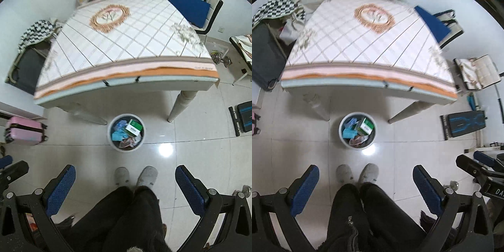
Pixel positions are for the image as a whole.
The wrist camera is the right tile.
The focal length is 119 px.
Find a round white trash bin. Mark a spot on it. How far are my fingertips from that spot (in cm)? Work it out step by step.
Where the fingertips would meet: pixel (364, 162), depth: about 13.1 cm
Round white trash bin: pixel (343, 124), depth: about 72.4 cm
Forward = object depth - fingertip depth = 72.4 - 13.1 = 59.3 cm
Right of the fingertips: about -13.3 cm
Down from the fingertips: about -7.6 cm
Distance = sqrt(forward^2 + right^2 + down^2) = sqrt(59.3^2 + (-13.3)^2 + (-7.6)^2) = 61.2 cm
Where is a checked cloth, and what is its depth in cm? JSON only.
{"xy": [364, 39], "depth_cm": 28.8}
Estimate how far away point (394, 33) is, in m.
0.32
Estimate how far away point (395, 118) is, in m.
0.79
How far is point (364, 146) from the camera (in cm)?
73.3
